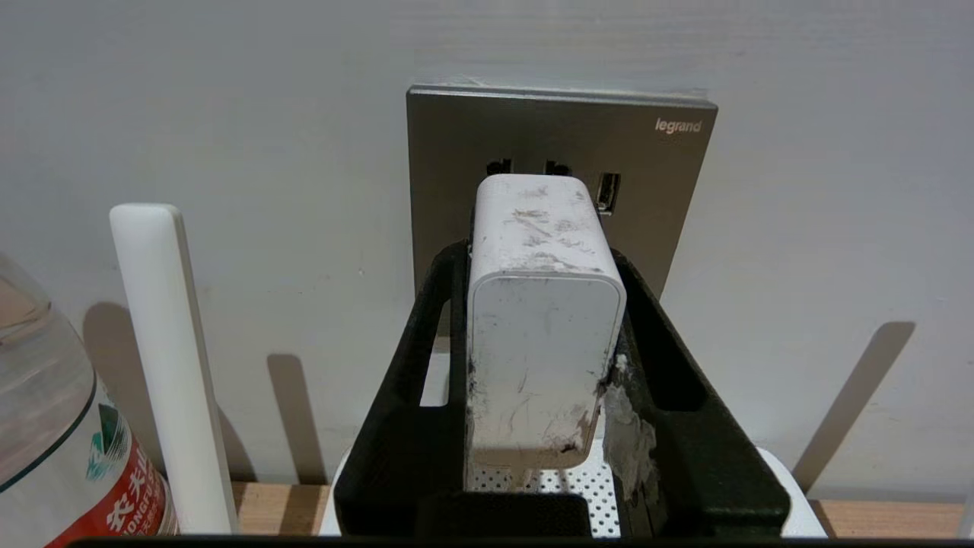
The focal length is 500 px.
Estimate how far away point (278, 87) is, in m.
0.144
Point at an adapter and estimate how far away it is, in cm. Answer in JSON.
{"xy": [544, 320], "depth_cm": 9.8}
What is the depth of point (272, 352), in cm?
20.1
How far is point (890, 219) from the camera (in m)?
0.165
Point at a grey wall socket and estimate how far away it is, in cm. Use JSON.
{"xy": [533, 129], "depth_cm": 14.0}
